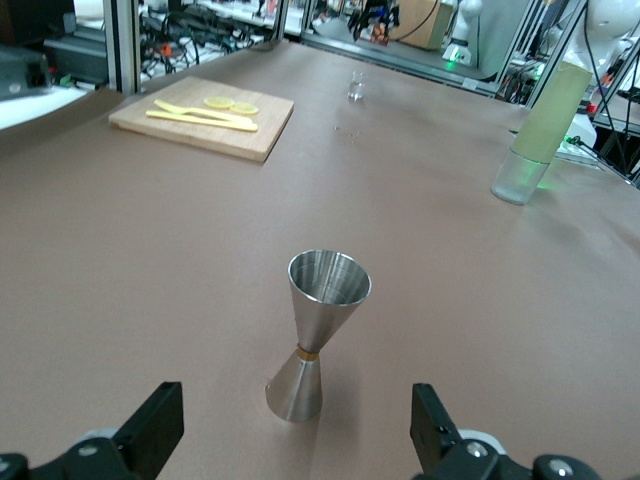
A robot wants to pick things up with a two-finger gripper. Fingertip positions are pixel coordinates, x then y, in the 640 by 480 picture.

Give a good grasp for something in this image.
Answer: [[263, 296], [375, 330]]

